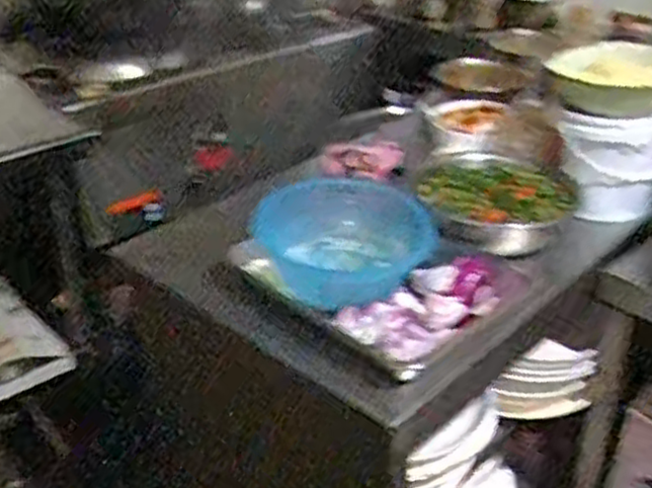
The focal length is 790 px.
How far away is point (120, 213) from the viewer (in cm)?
209.2

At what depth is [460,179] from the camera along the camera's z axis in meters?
1.316

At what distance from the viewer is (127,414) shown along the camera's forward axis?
2070 mm

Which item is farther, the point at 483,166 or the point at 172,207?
the point at 172,207

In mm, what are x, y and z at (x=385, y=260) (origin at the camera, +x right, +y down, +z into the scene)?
(94, 26, 1246)

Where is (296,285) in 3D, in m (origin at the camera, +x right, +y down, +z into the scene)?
(-0.042, 0.058, 1.113)

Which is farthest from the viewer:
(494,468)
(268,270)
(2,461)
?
(2,461)

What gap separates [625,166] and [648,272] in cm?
19.1

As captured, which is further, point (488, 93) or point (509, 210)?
point (488, 93)

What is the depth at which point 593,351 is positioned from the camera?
1286 millimetres

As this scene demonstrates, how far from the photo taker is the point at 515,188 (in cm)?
126.8

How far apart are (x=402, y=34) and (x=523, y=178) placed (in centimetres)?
106.8

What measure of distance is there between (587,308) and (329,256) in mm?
421

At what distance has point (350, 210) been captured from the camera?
1.233m

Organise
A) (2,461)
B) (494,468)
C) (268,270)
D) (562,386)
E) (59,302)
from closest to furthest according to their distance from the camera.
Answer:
(268,270) → (562,386) → (494,468) → (2,461) → (59,302)

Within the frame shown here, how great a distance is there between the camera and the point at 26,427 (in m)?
1.943

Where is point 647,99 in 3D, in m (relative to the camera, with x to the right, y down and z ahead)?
(0.483, -0.217, 1.172)

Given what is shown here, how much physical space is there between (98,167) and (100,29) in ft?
2.225

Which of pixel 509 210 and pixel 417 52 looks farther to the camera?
pixel 417 52

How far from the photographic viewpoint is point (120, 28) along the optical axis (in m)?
2.469

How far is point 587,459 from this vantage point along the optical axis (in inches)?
54.46

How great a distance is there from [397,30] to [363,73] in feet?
0.896

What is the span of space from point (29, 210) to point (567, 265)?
142.9 centimetres
